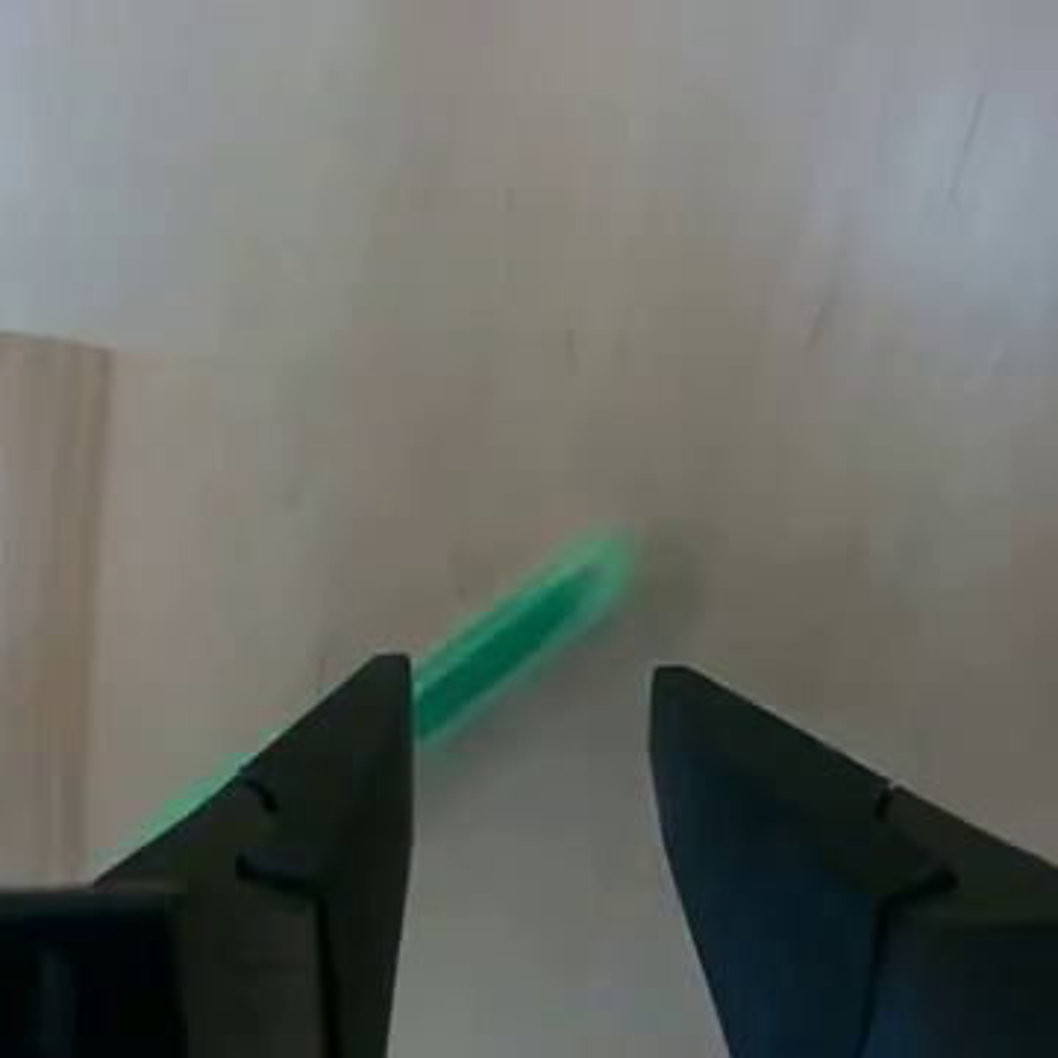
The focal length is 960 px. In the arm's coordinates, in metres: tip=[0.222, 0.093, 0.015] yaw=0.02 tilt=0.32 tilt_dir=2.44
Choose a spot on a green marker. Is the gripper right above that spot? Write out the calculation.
Green marker: at (506, 636)
Where the gripper would land: (549, 692)
Offset right in the picture ≈ -0.005 m
Offset up in the picture ≈ 0.007 m
Picture right, in the arm's axes = (cos(yaw), sin(yaw)) = (cos(0.02), sin(0.02)) = (1.000, 0.020)
Picture up, in the arm's axes = (-sin(yaw), cos(yaw)) = (-0.020, 1.000)
Move = offset right × picture right + offset up × picture up = -0.005 × (1.000, 0.020) + 0.007 × (-0.020, 1.000) = (-0.005, 0.007) m
Target = tip + move = (0.222, 0.093) + (-0.005, 0.007) = (0.217, 0.100) m
Length of the move = √((-0.005)² + 0.007²) = 0.009 m
Lined up (within 0.02 m)? 0.009 < 0.02, so yes
